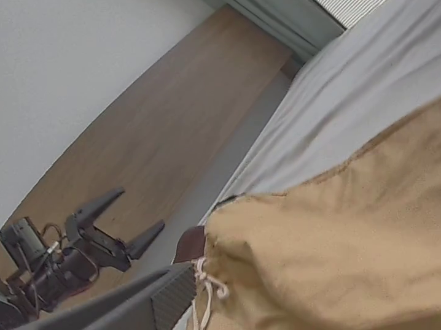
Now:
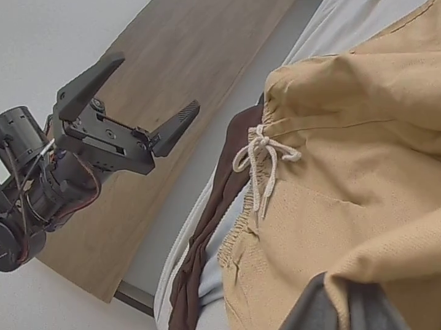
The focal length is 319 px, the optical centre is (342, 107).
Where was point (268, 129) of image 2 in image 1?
[207, 264]
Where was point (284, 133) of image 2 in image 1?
[219, 269]
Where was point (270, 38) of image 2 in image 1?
[226, 143]
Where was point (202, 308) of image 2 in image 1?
out of view
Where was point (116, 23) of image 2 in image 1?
[81, 117]
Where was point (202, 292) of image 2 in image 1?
out of view
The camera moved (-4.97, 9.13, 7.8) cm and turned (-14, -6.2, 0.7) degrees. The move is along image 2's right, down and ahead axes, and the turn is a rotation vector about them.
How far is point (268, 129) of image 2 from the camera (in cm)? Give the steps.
In image 1: (207, 264)
Lens distortion: too large to triangulate
Estimated depth ~ 36.4 cm
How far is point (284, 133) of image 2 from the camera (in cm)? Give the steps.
In image 1: (219, 269)
Lens distortion: too large to triangulate
Estimated depth ~ 35.7 cm
